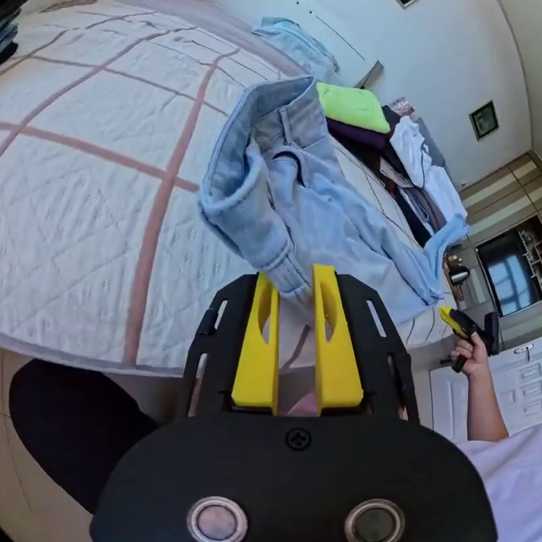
Find the distance between point (240, 356) and point (466, 246).
A: 509 cm
B: 350 cm
Answer:
A
Find the distance between point (174, 110) and point (120, 134).
A: 17 cm
B: 11 cm
Answer:
B
Find the distance between point (149, 274) and point (324, 373).
A: 9 cm
B: 35 cm
C: 18 cm
D: 68 cm
Answer:
C
Where along the depth axis is point (466, 246), counting from the camera?
A: 619 cm
B: 331 cm
Answer:
B
For this image, determine the depth of point (324, 373).
A: 3 cm
B: 7 cm
Answer:
B
